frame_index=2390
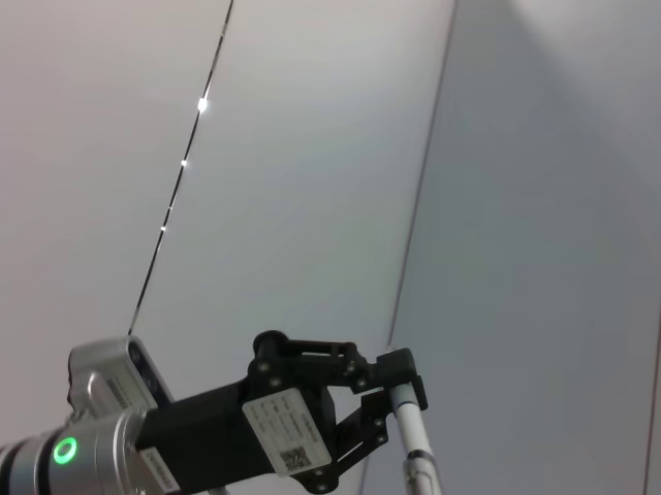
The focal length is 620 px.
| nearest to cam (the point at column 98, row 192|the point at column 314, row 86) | the point at column 98, row 192 |
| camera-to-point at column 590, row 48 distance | 0.767m |
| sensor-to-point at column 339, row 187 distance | 0.934m |
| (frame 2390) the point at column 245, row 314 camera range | 0.838m |
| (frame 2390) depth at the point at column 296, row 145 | 0.918m |
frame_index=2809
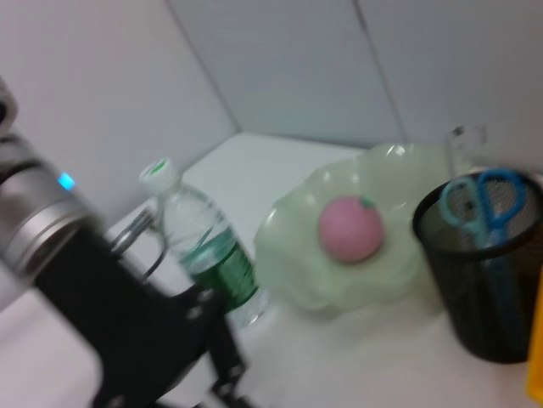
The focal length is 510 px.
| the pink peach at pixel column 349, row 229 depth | 0.474m |
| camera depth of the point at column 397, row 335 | 0.415m |
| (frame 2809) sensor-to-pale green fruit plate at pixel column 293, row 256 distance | 0.524m |
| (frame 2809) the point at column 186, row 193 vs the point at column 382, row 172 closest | the point at column 186, row 193 |
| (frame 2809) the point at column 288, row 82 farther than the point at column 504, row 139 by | 0.227m |
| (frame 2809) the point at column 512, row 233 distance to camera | 0.340m |
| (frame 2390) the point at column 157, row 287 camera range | 0.799m |
